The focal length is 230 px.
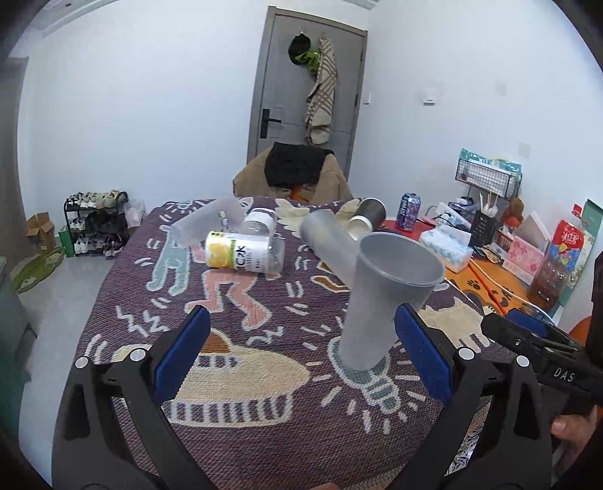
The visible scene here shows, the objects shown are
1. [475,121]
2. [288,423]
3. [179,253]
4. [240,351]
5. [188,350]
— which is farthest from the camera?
[475,121]

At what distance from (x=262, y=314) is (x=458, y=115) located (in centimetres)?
125.2

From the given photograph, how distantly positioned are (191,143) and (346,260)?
1.665 m

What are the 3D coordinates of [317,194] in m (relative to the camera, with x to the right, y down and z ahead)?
(0.077, -0.219, 1.058)

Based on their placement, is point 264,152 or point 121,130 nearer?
point 264,152

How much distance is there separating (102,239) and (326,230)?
1.996 meters

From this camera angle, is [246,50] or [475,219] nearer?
[475,219]

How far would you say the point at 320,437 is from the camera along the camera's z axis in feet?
0.537

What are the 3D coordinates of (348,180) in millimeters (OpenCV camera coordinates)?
(427, -552, 2025)

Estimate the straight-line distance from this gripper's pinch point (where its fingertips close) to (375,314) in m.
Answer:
0.091

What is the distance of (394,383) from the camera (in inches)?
8.87

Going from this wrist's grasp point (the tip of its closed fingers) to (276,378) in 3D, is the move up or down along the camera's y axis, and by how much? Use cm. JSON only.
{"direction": "down", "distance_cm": 11.7}

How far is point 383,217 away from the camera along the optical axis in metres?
0.616

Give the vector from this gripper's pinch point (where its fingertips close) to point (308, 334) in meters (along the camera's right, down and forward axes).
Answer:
(0.009, 0.087, 0.154)

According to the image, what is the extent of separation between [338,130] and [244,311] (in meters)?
1.864

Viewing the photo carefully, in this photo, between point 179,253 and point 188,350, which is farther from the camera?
point 179,253

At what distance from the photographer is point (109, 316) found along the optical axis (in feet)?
0.740

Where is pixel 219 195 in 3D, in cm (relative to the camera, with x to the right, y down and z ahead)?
(-67.2, -37.5, 179.0)

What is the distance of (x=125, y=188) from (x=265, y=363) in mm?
1970

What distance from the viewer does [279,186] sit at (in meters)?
1.146

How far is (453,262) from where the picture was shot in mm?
480

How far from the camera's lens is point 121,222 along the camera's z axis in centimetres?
143.1

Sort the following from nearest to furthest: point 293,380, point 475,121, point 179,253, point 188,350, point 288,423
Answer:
1. point 188,350
2. point 288,423
3. point 293,380
4. point 179,253
5. point 475,121

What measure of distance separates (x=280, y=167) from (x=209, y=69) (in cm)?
110.9

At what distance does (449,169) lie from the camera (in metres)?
0.977

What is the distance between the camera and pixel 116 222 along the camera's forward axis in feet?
4.625

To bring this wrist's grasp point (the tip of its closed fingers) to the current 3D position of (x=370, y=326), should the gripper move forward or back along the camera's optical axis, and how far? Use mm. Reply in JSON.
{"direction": "forward", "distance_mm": 66}
